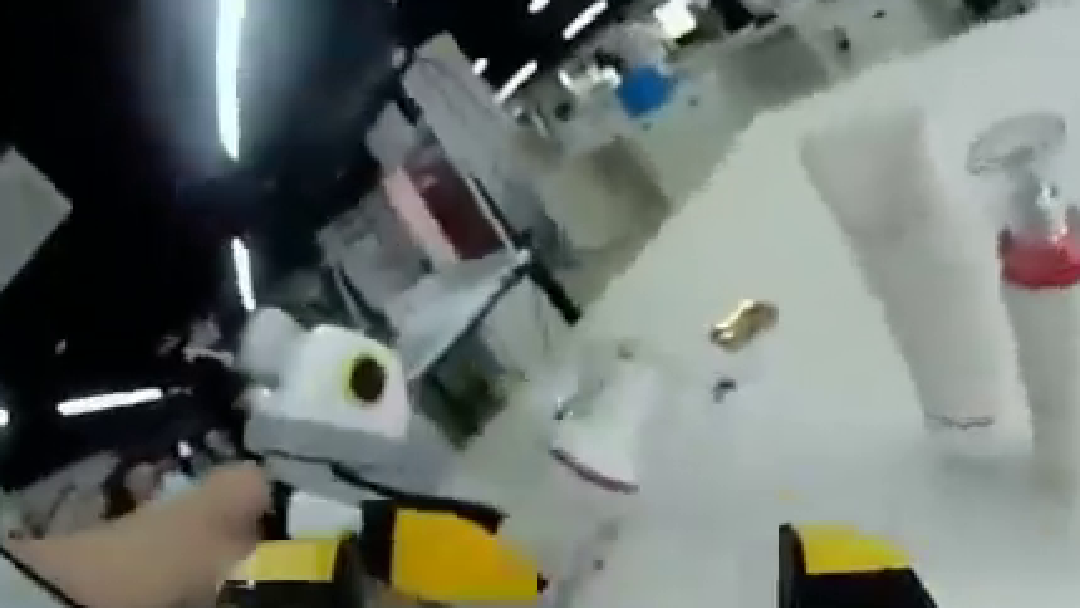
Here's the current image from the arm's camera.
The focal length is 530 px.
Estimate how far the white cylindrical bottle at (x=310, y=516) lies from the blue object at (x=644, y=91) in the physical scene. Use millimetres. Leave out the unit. 3271
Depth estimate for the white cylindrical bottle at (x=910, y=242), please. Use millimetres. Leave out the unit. 180
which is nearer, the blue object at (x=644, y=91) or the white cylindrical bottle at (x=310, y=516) white cylindrical bottle
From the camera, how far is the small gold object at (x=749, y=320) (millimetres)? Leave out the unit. 502
